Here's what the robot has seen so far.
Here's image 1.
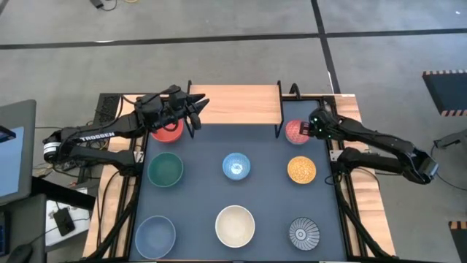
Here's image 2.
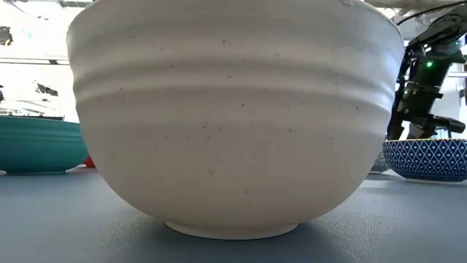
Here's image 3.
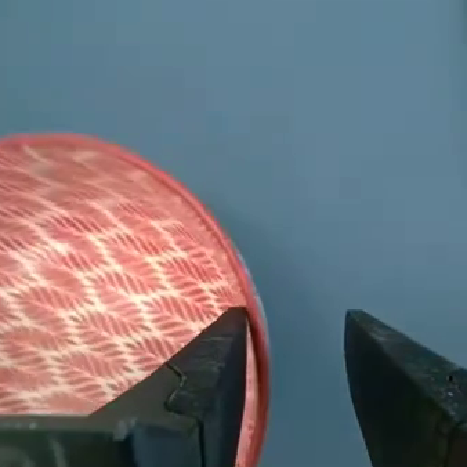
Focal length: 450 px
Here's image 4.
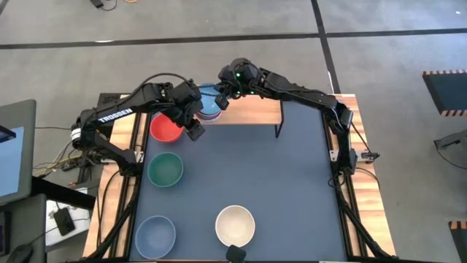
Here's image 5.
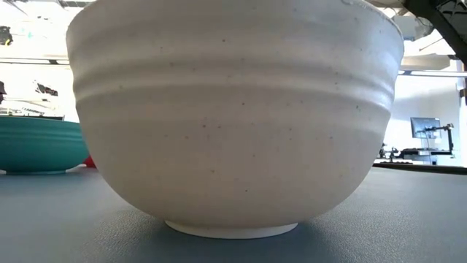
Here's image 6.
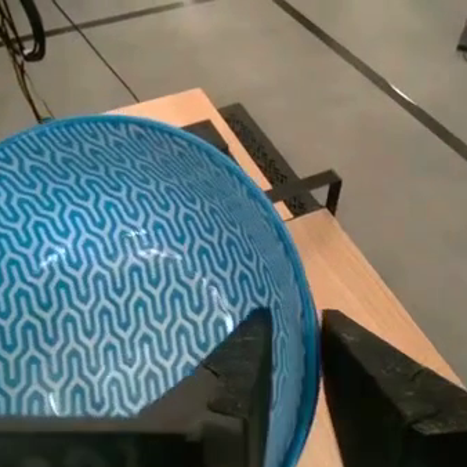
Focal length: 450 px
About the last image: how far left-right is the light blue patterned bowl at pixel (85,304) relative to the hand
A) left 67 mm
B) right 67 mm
A
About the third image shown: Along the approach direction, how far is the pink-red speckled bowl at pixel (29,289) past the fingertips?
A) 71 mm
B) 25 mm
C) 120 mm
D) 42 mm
D
